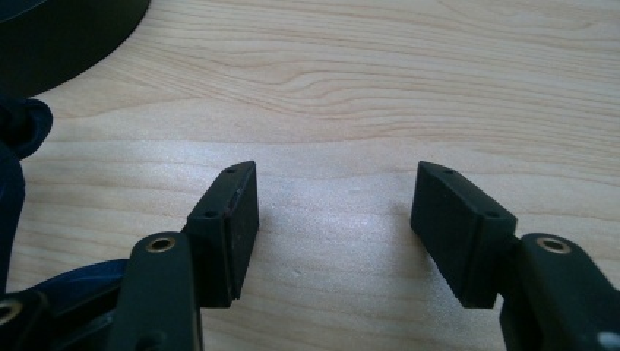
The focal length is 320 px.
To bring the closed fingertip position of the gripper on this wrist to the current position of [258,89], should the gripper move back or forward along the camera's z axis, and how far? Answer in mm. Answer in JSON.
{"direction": "forward", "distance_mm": 25}

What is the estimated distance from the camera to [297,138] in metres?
0.125

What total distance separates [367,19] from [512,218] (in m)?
0.132

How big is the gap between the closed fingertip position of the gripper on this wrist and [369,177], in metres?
0.015

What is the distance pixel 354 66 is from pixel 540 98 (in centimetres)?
8.2

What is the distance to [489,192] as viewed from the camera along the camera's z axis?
0.115 metres

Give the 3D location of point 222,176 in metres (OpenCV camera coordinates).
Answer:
(-0.023, 0.000, 0.085)

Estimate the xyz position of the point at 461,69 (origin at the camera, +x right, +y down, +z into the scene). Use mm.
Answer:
(69, -48, 145)

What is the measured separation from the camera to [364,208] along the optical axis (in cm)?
11.1

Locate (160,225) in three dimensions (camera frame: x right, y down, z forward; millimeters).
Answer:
(-51, 17, 108)

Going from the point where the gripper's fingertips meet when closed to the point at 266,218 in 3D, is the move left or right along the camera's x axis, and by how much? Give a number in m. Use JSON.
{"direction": "left", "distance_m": 0.023}

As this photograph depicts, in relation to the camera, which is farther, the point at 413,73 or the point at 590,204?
the point at 413,73

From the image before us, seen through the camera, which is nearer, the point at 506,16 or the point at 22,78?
the point at 22,78

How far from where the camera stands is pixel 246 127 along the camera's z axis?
0.128 metres

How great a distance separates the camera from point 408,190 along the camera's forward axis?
0.115 metres

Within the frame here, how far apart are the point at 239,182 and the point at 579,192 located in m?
0.122

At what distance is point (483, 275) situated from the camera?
69 millimetres

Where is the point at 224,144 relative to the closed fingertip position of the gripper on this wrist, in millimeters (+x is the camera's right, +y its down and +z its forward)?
(-42, -19, 12)

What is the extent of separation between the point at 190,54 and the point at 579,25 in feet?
0.637

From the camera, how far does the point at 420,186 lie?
91 mm

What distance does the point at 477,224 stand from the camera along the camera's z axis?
0.066 metres

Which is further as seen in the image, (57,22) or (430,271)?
(57,22)

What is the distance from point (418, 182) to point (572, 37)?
0.449 feet

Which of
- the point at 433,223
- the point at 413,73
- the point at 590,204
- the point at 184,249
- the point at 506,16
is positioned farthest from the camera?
the point at 506,16

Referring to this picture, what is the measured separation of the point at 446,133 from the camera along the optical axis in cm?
12.7

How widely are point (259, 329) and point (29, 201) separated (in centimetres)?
9.4

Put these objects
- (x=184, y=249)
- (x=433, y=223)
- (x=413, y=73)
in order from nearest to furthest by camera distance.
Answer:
(x=184, y=249)
(x=433, y=223)
(x=413, y=73)
